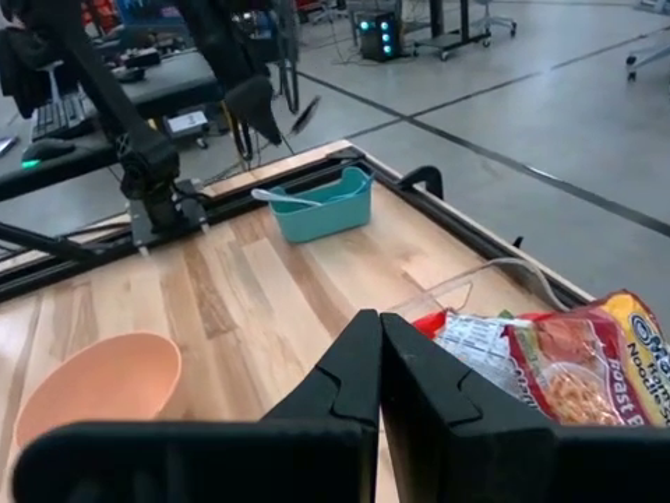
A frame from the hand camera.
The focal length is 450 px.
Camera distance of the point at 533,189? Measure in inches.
92.8 inches.

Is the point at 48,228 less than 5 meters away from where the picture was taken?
Yes.

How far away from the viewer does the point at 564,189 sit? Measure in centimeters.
230.6 centimeters.

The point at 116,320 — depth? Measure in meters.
0.624 meters.

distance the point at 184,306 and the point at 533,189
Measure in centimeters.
217.5 centimeters.

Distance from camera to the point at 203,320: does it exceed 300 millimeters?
Yes.

